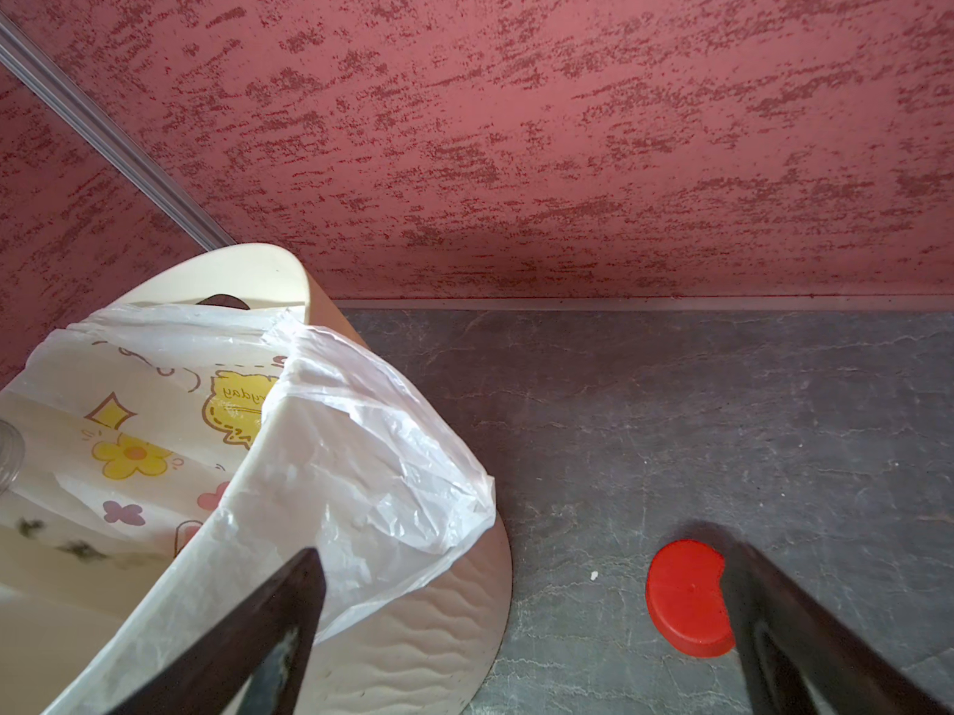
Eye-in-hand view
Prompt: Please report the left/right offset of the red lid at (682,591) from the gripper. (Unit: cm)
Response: 11.8 right

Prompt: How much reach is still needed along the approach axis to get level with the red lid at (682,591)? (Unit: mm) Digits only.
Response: 130

